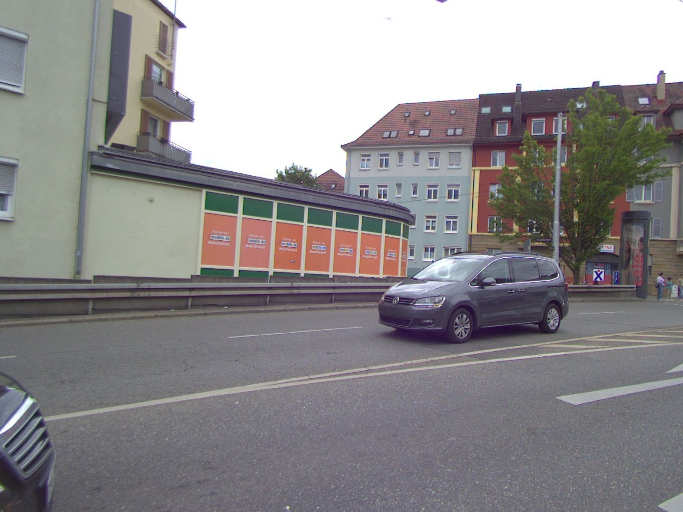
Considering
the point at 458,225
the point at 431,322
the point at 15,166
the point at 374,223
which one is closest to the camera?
the point at 431,322

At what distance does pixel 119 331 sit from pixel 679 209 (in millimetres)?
45734

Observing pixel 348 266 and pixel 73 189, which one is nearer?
pixel 73 189

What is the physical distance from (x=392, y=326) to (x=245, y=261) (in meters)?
6.51

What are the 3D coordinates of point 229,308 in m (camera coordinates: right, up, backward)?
(-2.83, -1.29, -10.96)

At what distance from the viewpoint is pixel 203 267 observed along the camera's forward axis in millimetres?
12946

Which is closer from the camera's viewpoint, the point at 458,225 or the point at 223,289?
the point at 223,289

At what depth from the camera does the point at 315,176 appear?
171 feet

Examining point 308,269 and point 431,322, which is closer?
point 431,322

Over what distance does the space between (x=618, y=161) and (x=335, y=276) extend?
14593mm

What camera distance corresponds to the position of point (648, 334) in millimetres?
8849

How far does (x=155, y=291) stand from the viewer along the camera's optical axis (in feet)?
34.5

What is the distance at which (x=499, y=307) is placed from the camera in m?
8.41

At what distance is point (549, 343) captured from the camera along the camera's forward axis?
24.5 ft

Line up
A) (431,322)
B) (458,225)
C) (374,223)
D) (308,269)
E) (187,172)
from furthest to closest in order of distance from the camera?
(458,225) → (374,223) → (308,269) → (187,172) → (431,322)

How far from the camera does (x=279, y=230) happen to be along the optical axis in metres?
14.4

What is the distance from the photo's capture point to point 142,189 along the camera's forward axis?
39.6ft

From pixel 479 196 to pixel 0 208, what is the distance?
40.8 m

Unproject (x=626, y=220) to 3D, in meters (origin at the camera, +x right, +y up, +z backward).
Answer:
(16.36, 1.94, -24.04)

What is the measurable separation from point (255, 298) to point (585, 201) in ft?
57.9

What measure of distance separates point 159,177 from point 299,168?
38.3 meters

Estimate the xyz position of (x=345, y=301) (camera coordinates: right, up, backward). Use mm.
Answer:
(135, -1322, -12984)

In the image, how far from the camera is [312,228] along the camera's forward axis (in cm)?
1511
